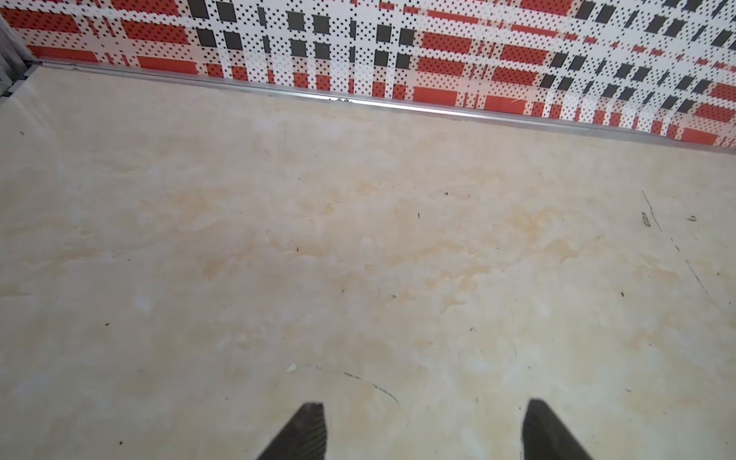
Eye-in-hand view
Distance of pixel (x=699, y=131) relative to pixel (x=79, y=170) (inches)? 34.1
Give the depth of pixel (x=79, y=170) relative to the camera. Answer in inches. 15.2
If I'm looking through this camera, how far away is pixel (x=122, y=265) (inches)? 13.1
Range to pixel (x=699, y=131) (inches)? 20.5
